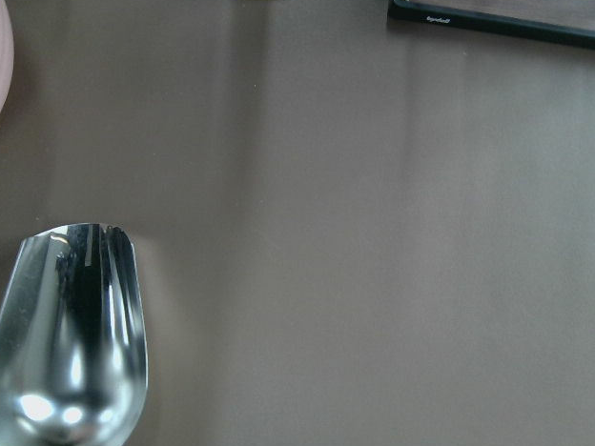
Prompt: Please report the distance between the lens and the surface at x=523, y=110. Reply in plain English.
Response: Along the camera's viewing axis, the surface at x=523, y=110 is 302 mm out.

Prompt: How far away from the viewer does the surface at x=495, y=160 sit? Reply in plain English.
Response: Measured from the camera, the surface at x=495, y=160 is 300 mm away.

Prompt: Tell me how far into the scene the surface at x=260, y=223 sits, measured from the camera. Reply in plain English.
Response: Measured from the camera, the surface at x=260, y=223 is 296 mm away.

Prompt: Camera distance of the surface at x=146, y=333? Reply in plain English.
Response: The z-distance from the camera to the surface at x=146, y=333 is 293 mm.

Prompt: How far is the surface at x=446, y=313 to the surface at x=433, y=97? Reply in plain English.
Response: distance from the surface at x=446, y=313 to the surface at x=433, y=97 is roughly 147 mm

Prompt: depth from camera for the surface at x=197, y=93
Reply in plain English.
Response: The distance from the camera to the surface at x=197, y=93 is 296 mm.

